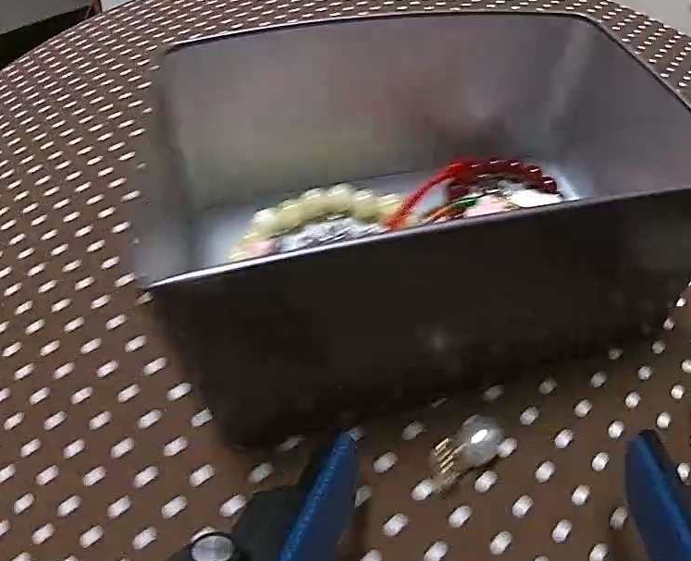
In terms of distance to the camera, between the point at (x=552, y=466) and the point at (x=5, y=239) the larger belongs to the point at (x=5, y=239).
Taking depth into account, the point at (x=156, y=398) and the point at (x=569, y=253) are 11.8 centimetres apart.
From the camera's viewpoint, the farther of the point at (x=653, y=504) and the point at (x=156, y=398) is the point at (x=156, y=398).
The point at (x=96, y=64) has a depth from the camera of 29.0 centimetres.
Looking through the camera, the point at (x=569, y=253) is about 11.6 centimetres away.
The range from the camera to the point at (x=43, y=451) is 14.6 centimetres.
